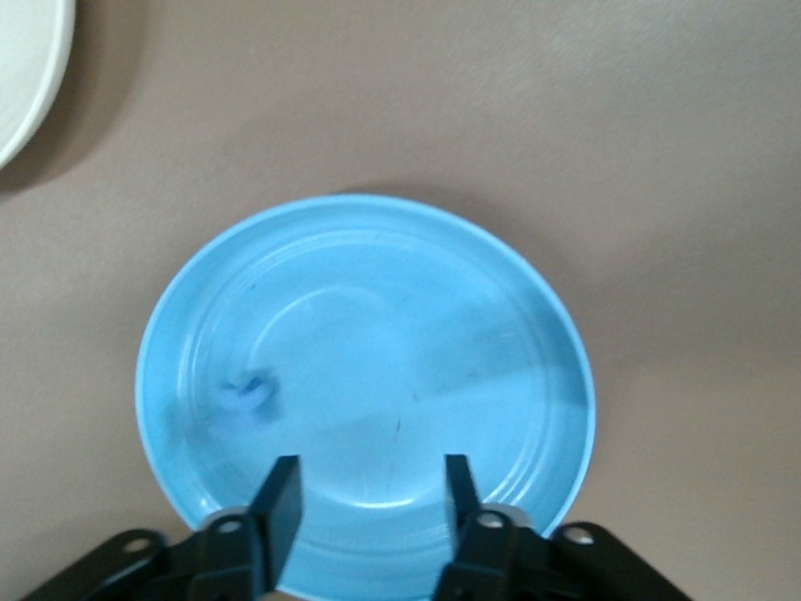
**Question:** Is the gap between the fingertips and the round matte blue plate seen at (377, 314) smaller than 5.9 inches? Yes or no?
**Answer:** Yes

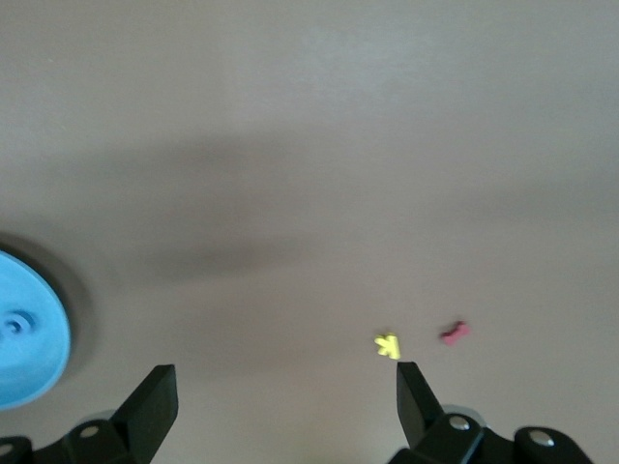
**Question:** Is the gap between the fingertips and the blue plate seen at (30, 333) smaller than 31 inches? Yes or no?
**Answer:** Yes

